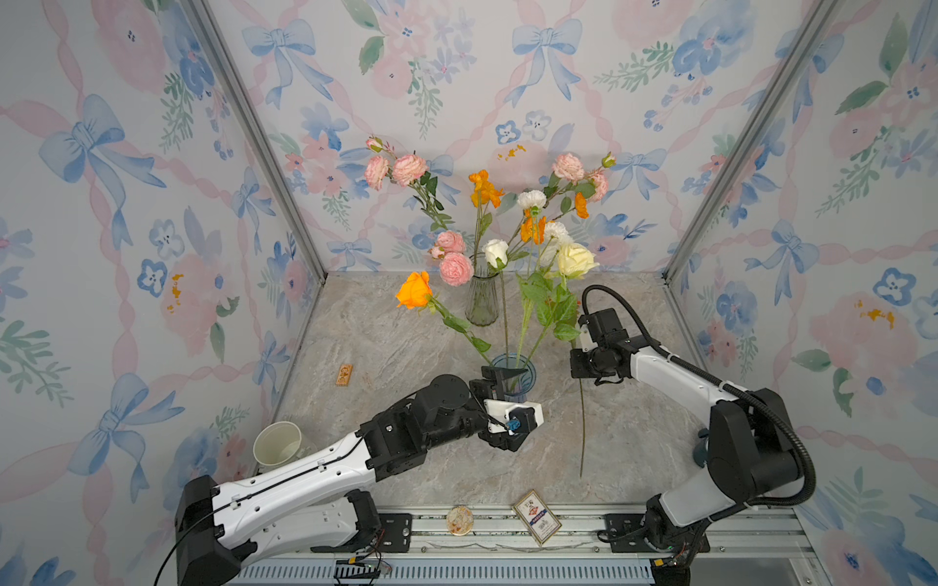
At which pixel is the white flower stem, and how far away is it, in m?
(548, 237), 0.769 m
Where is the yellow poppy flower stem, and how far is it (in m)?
(483, 193), 0.863 m
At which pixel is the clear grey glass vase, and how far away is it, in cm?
(481, 302), 102.7 cm
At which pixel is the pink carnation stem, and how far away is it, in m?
(456, 268), 0.776 m
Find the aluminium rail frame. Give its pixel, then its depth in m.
(592, 545), 0.746 m
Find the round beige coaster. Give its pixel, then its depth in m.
(460, 519), 0.775 m
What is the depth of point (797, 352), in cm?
77.7
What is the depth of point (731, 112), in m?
0.865
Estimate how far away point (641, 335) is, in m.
0.647
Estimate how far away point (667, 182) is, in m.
1.012
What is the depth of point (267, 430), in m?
0.791
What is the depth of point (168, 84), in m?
0.645
